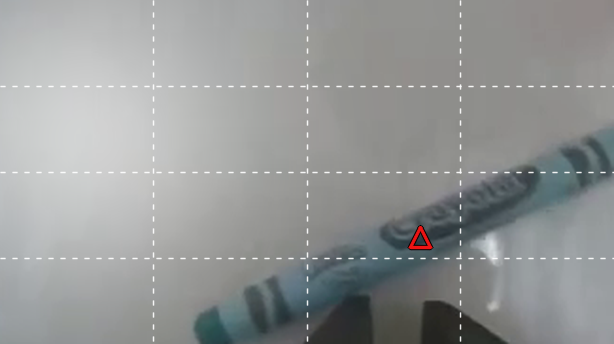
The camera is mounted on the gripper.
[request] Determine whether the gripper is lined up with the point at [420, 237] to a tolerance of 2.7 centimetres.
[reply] yes
